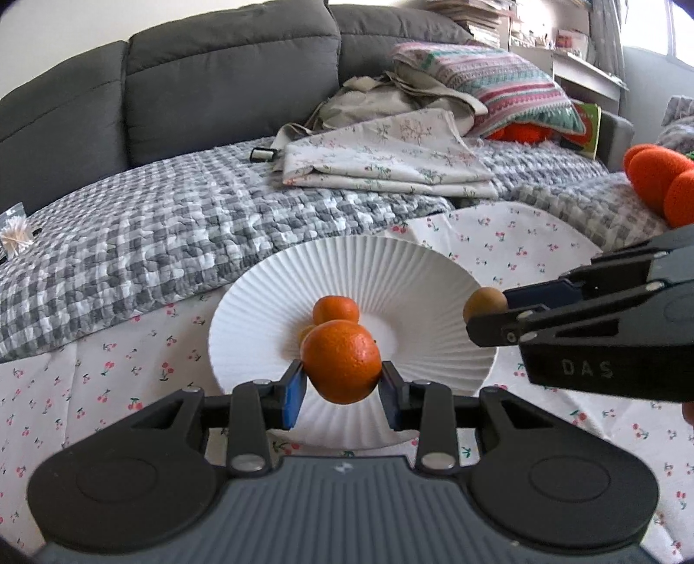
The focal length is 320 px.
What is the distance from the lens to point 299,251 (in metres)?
0.302

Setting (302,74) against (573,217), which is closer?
(573,217)

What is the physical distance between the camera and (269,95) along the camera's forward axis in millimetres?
661

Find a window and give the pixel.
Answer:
(651, 26)

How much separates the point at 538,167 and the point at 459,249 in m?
0.326

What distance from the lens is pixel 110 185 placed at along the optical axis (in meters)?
0.530

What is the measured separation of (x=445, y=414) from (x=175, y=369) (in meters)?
0.236

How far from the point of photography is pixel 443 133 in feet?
1.607

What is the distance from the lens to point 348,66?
725 mm

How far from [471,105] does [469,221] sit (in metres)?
0.282

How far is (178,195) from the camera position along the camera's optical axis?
381 mm

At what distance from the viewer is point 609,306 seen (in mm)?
84

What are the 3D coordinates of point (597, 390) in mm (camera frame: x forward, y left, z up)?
(73, -78, -30)

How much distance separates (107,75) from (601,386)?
101.8 cm

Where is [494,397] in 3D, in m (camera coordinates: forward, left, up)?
(0.088, -0.046, -0.032)

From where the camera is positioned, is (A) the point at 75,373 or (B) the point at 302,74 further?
(B) the point at 302,74

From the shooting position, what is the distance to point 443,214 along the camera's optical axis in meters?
0.373

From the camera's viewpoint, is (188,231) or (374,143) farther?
(374,143)
